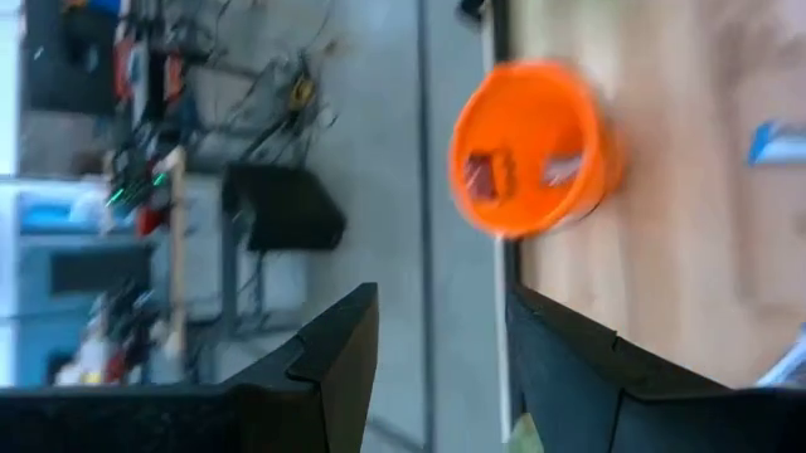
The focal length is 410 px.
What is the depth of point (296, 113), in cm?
298.5
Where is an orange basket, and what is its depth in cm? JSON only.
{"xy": [529, 150], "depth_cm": 49.4}
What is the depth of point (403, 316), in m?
2.056
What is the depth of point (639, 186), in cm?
42.9
